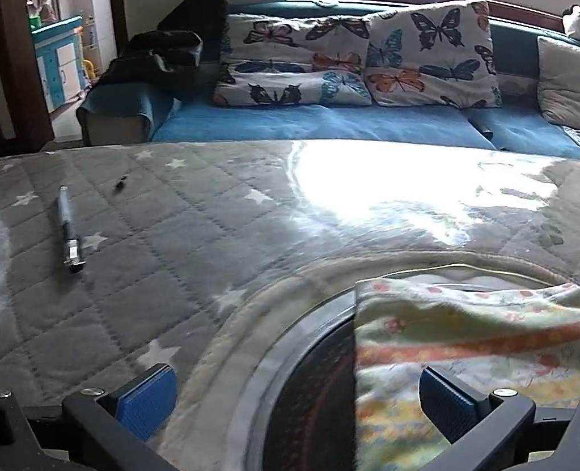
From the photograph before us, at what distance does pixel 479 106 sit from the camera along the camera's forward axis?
5.183 ft

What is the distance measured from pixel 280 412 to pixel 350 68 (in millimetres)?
1628

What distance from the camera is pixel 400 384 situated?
19.5 cm

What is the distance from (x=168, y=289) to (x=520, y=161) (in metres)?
0.39

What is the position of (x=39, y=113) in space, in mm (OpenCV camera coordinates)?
(-1528, -778, 2183)

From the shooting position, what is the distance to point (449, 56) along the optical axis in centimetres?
156.4

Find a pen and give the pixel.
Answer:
(69, 233)

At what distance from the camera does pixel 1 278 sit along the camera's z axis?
0.27m

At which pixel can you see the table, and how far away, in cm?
(239, 221), 32.1 cm

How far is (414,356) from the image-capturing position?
20.9 cm

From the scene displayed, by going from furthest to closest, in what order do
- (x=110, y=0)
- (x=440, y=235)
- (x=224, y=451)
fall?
1. (x=110, y=0)
2. (x=440, y=235)
3. (x=224, y=451)

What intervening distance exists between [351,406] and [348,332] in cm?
4.9

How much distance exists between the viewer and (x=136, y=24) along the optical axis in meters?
1.78

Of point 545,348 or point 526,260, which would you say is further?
point 526,260

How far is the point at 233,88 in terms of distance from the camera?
5.000 feet

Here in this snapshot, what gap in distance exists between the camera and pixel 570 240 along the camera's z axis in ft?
0.98

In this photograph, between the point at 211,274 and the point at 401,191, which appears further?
the point at 401,191

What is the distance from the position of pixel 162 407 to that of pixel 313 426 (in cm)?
8.3

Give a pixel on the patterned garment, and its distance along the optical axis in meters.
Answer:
(551, 352), 0.205 meters

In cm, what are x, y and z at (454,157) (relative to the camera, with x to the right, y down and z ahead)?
(17.2, -8.4, 41.6)

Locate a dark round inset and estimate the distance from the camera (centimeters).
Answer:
[313, 414], 18.9 centimeters
